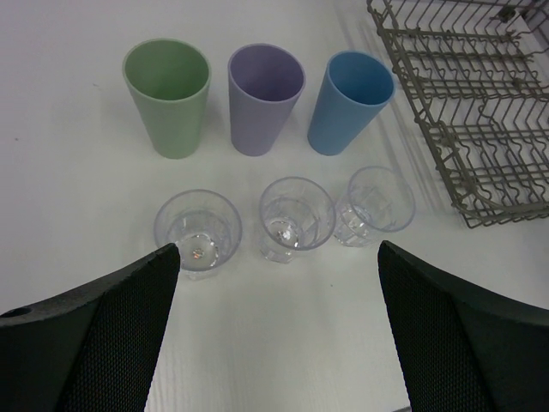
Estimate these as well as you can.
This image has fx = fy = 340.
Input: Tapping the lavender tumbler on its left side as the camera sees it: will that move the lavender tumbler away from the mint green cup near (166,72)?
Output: yes
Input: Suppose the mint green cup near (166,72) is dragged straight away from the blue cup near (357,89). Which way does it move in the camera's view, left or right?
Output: left
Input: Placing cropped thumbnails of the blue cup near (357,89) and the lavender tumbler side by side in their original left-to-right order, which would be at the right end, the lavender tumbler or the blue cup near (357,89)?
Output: the blue cup
